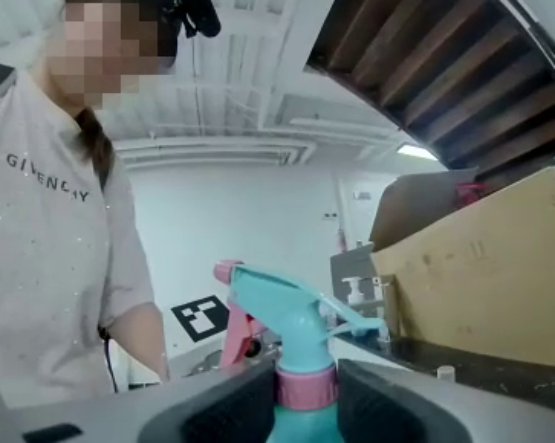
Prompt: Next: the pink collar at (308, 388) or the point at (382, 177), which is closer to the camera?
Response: The pink collar at (308, 388).

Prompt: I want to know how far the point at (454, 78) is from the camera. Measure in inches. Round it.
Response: About 48 in.

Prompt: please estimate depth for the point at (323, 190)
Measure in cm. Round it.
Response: About 300 cm.

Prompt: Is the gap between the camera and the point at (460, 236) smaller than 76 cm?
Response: Yep.

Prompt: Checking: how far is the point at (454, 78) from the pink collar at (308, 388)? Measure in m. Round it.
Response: About 1.99 m.

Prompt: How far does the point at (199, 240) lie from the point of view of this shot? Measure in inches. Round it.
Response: About 101 in.

